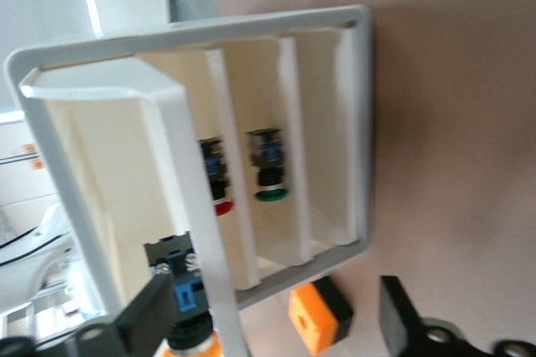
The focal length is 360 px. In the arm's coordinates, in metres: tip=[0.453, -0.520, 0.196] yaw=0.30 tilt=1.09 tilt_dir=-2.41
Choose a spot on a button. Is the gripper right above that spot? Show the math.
Button: at (189, 349)
Spot straight below the gripper: (530, 179)
Gap right in the picture ≈ -0.045 m
Gap up in the picture ≈ -0.065 m
Picture right, in the arm's axes = (cos(yaw), sin(yaw)) = (cos(0.30), sin(0.30)) = (0.955, 0.296)
Picture up, in the arm's axes = (-sin(yaw), cos(yaw)) = (-0.296, 0.955)
Move = gap right * picture right + gap up * picture up = -0.045 * (0.955, 0.296) + (-0.065) * (-0.296, 0.955) = (-0.024, -0.075) m
Target = tip + move = (0.453, -0.520) + (-0.024, -0.075) = (0.429, -0.595) m
Distance to move = sqrt((-0.024)^2 + (-0.075)^2) = 0.079 m
Lined up (within 0.02 m)? 0.079 >= 0.02, so no
